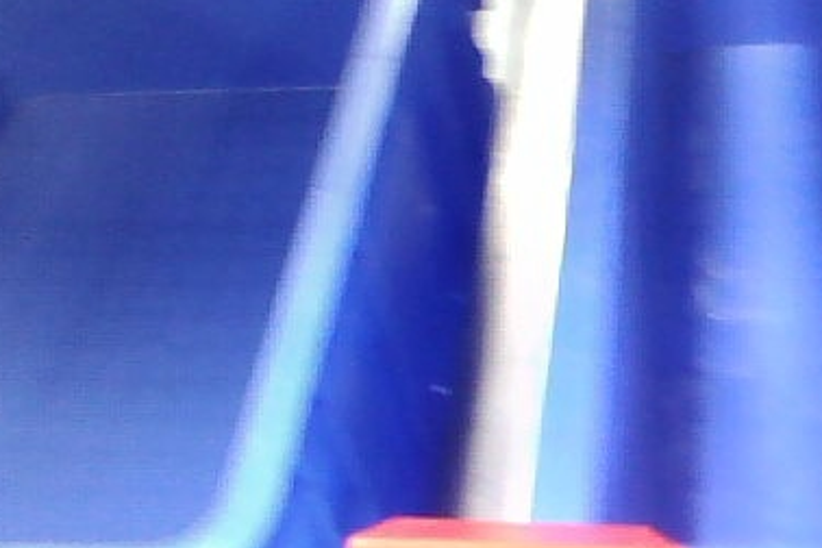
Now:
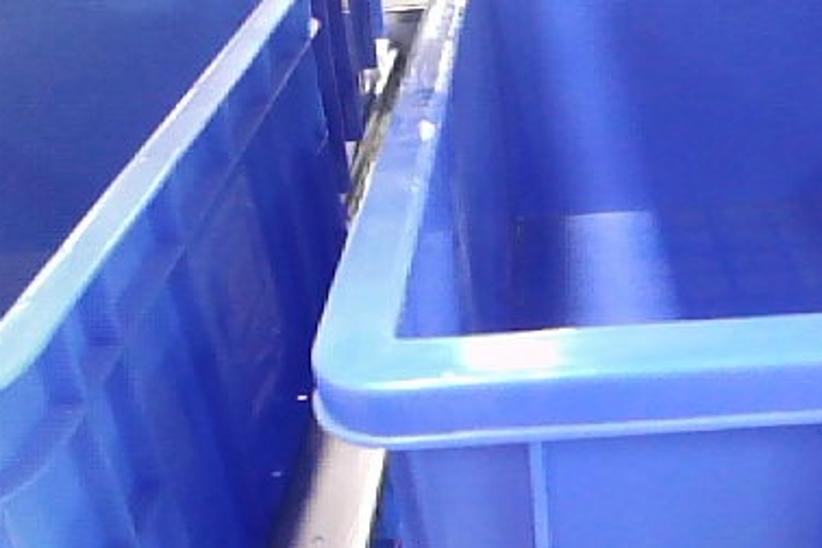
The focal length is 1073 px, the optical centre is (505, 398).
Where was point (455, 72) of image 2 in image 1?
[625, 46]
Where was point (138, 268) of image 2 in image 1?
[336, 329]
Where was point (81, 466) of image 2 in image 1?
[308, 536]
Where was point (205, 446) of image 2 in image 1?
[389, 429]
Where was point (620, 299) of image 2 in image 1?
[772, 175]
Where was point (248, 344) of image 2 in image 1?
[416, 296]
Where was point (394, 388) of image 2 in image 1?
out of view
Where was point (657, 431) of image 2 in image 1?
out of view
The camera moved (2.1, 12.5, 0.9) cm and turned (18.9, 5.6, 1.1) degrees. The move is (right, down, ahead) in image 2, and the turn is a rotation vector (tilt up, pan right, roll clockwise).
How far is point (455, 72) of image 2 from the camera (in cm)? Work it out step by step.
Match in image 1: (625, 46)
Lens distortion: small
Without the rotation = (625, 46) rotated by (-18.9, -5.6, -1.1) degrees = (512, 412)
Parallax in y = 412 - 72 = 340 px
Pixels from centre = 412 - 398 = 14 px
Depth = (focal length * move down - pixels from centre * move ahead) / parallax = (1073 * 12.5 - 14 * 0.9) / 340 = (13412.5 - 12.6) / 340 = 13399.9 / 340 = 39.4 cm
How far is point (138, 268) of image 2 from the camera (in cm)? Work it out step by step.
Match in image 1: (336, 329)
Lens distortion: small
Without the rotation = (336, 329) rotated by (-18.9, -5.6, -1.1) degrees = (220, 697)
Parallax in y = 697 - 268 = 429 px
Pixels from centre = 697 - 398 = 299 px
Depth = (focal length * move down - pixels from centre * move ahead) / parallax = (1073 * 12.5 - 299 * 0.9) / 429 = (13412.5 - 269.1) / 429 = 13143.4 / 429 = 30.6 cm
